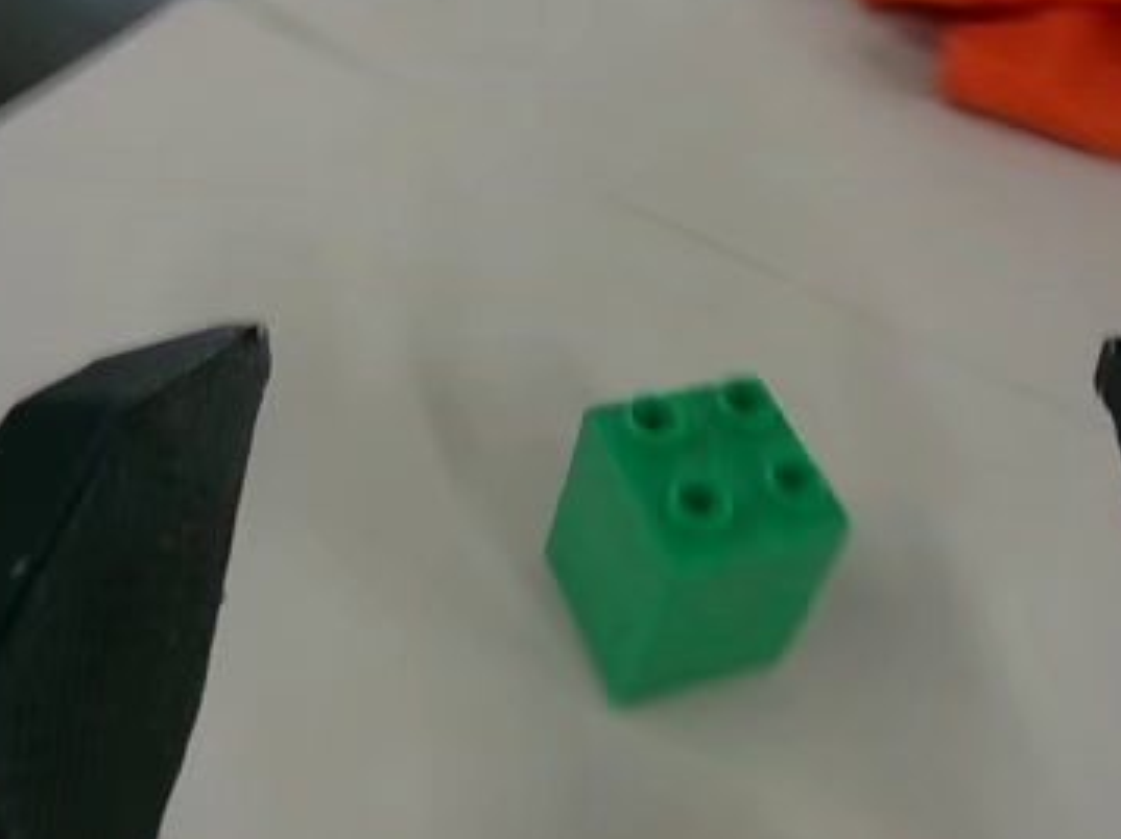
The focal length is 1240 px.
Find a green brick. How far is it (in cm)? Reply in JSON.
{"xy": [693, 543], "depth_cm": 17.0}
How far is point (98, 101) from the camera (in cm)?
27.1
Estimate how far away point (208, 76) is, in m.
0.286
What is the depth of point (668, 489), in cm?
17.5
